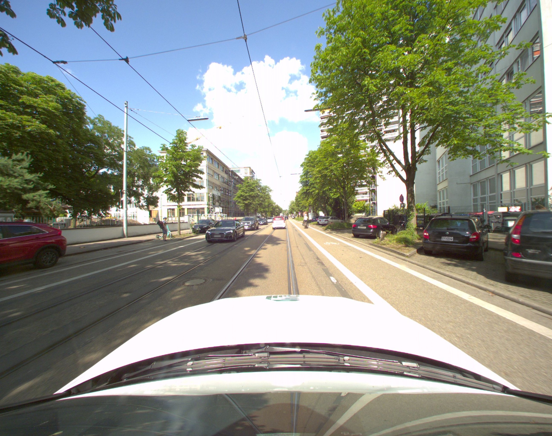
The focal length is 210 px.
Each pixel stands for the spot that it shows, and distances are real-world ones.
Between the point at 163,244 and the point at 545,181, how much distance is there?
22.0m

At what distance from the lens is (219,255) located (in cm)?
847

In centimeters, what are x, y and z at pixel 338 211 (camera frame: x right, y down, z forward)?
(1232, -100, 4352)

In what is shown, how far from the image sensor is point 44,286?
5.04 metres

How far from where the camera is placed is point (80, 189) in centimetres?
2124

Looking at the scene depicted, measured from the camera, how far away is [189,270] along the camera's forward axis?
6.19m

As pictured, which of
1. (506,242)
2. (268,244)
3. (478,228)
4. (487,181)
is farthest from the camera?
(487,181)

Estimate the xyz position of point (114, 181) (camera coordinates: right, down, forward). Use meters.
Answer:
(-18.17, -3.87, 22.76)

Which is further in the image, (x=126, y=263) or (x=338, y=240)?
(x=338, y=240)

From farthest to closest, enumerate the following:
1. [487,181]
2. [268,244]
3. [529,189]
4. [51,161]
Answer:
[51,161] > [487,181] > [529,189] > [268,244]

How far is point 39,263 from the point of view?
7.14 meters

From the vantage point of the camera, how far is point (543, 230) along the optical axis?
488cm

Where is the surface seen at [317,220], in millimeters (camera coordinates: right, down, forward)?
(6203, 557, 33938)

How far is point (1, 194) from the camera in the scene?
12.9 meters

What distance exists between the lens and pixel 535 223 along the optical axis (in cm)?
438

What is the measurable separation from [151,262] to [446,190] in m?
27.7

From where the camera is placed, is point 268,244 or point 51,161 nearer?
point 268,244

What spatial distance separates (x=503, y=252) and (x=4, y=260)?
13.0 m

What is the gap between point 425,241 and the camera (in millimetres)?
7330

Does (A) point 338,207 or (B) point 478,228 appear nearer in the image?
(B) point 478,228

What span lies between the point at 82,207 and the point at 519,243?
99.4 ft

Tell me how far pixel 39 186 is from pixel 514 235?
85.3 feet

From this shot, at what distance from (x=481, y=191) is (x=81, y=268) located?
27574 mm
